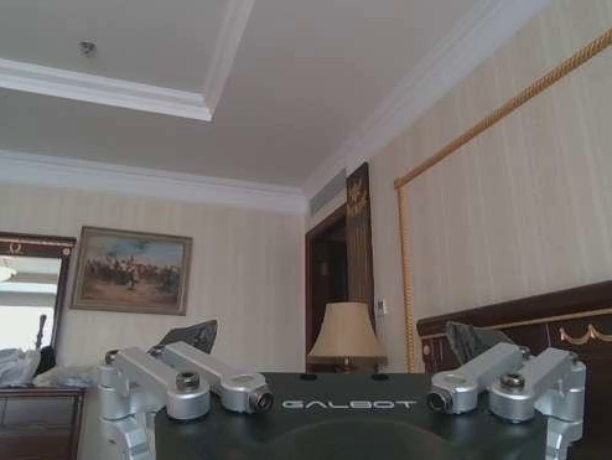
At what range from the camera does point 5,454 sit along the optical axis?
8.784 feet

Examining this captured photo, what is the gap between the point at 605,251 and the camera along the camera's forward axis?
1.495 m

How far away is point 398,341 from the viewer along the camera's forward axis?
260.2 cm

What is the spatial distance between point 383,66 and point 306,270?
196.0 cm

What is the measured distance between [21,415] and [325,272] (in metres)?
2.284

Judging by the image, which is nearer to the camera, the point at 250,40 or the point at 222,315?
the point at 250,40

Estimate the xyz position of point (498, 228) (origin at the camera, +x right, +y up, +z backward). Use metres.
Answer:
(0.782, 0.005, -1.961)

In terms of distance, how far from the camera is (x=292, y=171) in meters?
3.935

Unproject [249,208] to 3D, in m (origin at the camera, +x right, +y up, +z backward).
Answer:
(-0.477, 0.179, -4.116)

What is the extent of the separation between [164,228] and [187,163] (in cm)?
55.0

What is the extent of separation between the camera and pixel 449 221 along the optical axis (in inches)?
89.80

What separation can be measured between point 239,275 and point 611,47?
298.8cm

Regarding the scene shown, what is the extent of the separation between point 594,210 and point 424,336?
3.211 feet

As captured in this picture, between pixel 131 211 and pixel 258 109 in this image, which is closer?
pixel 258 109

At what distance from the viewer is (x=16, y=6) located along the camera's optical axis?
2.283 meters

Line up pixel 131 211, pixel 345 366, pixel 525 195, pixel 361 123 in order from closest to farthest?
pixel 525 195 < pixel 345 366 < pixel 361 123 < pixel 131 211

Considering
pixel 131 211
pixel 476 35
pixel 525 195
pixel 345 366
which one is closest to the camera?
pixel 525 195

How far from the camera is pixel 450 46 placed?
2361 millimetres

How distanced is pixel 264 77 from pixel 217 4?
49.1 cm

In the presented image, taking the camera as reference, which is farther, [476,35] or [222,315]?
[222,315]

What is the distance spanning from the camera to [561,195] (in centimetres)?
167.1

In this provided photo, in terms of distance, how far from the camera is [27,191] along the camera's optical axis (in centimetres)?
354.3

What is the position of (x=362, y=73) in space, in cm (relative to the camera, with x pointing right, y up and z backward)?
(31.0, 86.1, -264.8)
